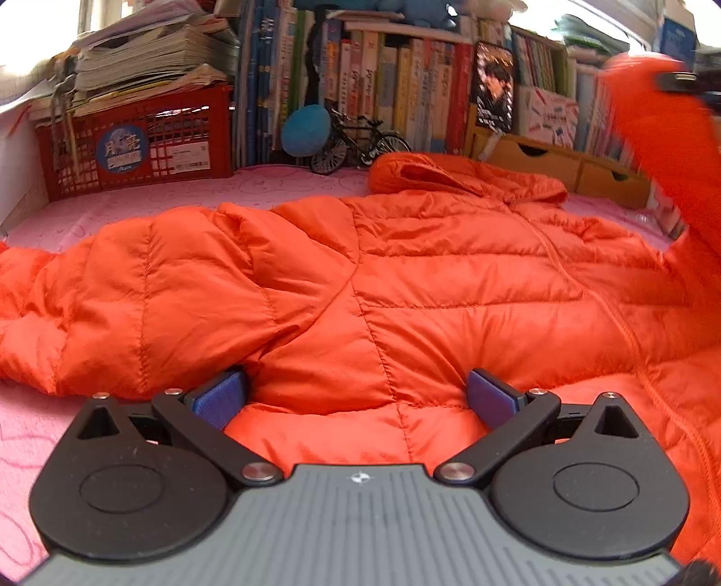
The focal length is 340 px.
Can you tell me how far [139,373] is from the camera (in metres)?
0.122

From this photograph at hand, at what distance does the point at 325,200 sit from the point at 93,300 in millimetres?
185

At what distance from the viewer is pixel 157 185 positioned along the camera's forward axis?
1.341 feet

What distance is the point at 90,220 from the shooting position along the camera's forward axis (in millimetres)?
300

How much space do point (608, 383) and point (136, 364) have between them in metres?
0.219

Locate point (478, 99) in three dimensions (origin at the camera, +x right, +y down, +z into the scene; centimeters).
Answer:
(19.2, -31.2, 46.0)

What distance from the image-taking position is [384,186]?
335mm

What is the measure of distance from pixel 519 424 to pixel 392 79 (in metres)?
0.541

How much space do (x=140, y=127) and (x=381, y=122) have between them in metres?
0.372

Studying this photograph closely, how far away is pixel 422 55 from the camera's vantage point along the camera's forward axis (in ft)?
1.398

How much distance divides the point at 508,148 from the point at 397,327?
1.541ft

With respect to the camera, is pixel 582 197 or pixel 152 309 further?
pixel 582 197

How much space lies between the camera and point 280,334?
0.146m

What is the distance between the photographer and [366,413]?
4.74 inches

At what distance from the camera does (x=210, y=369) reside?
12.7cm

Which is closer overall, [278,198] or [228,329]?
[228,329]

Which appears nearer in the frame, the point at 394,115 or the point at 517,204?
the point at 517,204

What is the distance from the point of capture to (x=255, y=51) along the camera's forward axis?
363 mm

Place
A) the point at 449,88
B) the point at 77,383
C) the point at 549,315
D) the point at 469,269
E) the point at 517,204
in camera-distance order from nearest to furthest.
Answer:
the point at 77,383, the point at 549,315, the point at 469,269, the point at 517,204, the point at 449,88

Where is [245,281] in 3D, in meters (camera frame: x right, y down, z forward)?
(-0.058, -0.006, 0.165)

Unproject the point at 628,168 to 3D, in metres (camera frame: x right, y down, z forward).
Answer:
(0.591, -0.272, 0.529)

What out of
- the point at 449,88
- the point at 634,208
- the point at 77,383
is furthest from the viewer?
the point at 634,208

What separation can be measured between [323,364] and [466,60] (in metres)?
0.501
